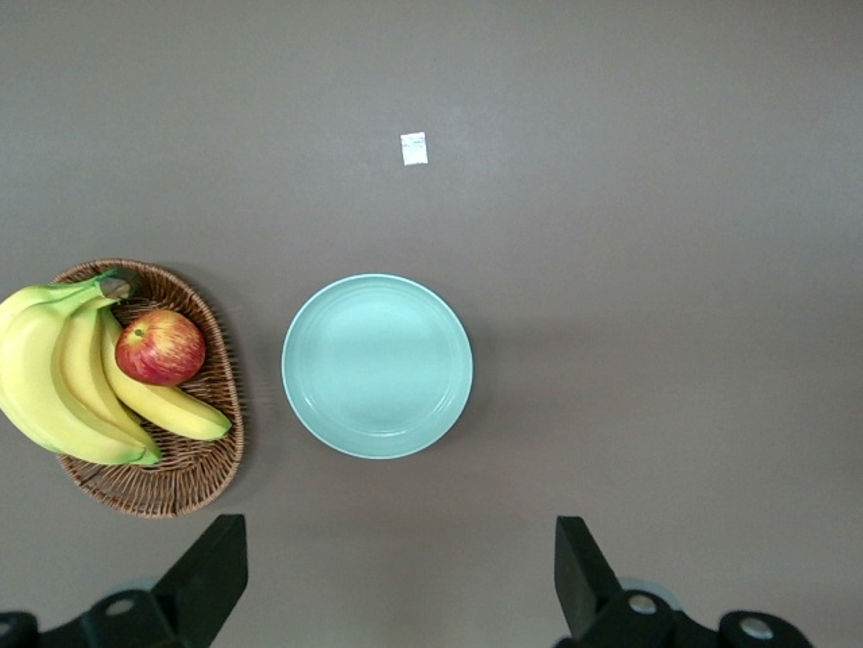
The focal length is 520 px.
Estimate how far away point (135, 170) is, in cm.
52.5
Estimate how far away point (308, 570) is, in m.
0.613
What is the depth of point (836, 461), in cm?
58.8
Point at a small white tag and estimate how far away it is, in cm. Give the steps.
Location: (414, 150)
Opposite edges: (412, 132), (415, 165)
Span in pixels = √((415 - 412)² + (165 - 132)²) = 33 px
Physical span ≈ 3.1 cm
Distance from the camera = focal length × physical span / span in pixels = 520 × 3.1 / 33 = 48.8 cm
